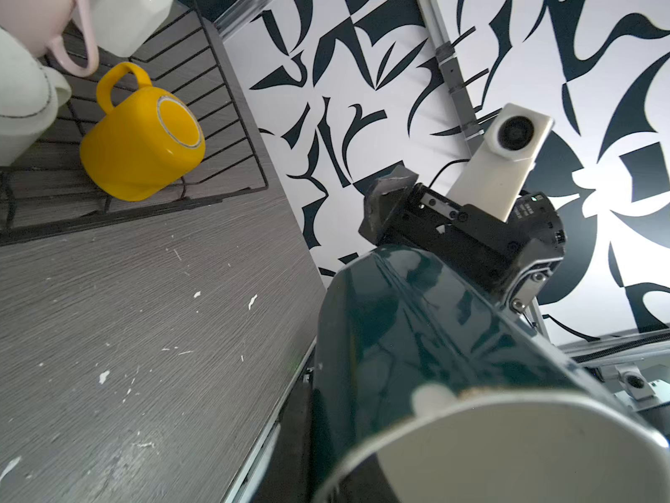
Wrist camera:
1. Is distance camera to pixel column 66, row 344 smaller than 0.6 m? True or false?
true
2. Between pixel column 308, row 181 and pixel column 72, row 238, which is nearer the lens?
pixel column 72, row 238
3. Identify the one closer to the camera: pixel column 137, row 353 or pixel column 223, row 356.
pixel column 137, row 353
4. From this vantage point, how far off is pixel column 220, row 212 (metres)?
0.473 m
